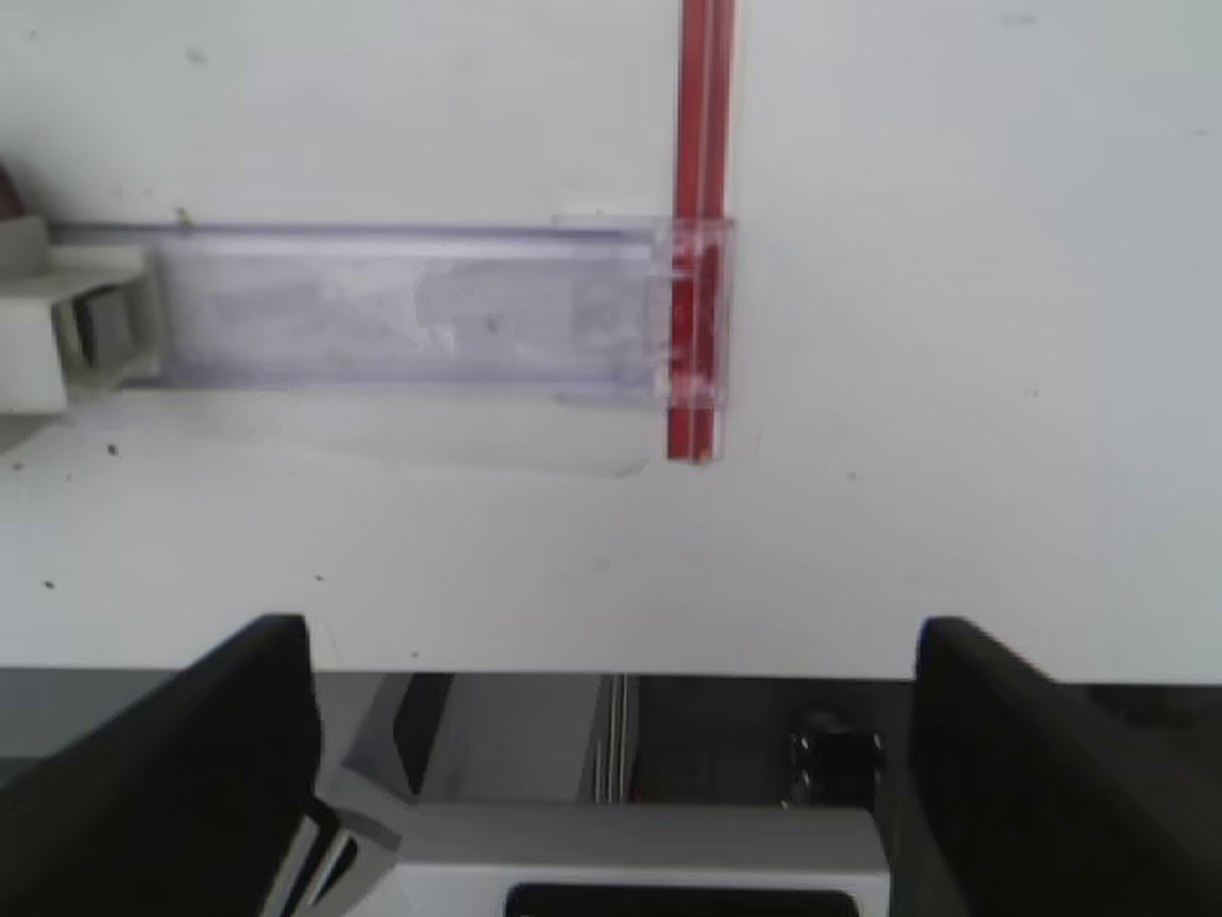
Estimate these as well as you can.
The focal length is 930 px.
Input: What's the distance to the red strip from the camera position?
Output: 18.1 cm
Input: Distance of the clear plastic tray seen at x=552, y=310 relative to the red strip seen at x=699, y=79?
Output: 5.4 cm
